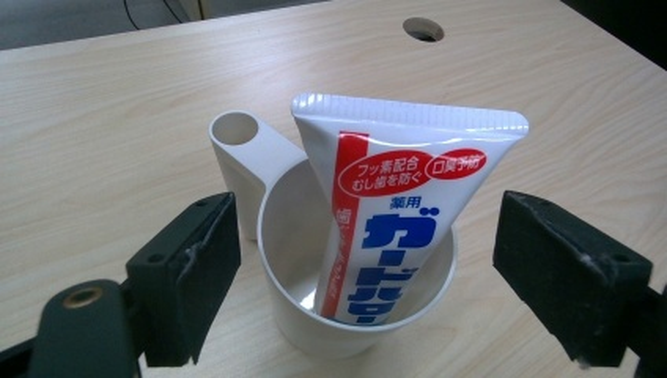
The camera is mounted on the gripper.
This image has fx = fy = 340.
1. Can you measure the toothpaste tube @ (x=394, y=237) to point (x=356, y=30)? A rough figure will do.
About 33 centimetres.
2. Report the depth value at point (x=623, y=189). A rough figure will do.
Maybe 29 centimetres.
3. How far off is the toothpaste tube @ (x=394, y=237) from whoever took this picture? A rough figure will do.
About 10 centimetres.
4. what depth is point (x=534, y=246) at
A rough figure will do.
Estimated at 8 centimetres.
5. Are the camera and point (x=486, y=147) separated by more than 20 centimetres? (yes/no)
No.
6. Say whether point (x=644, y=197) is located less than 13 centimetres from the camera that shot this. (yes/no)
No.
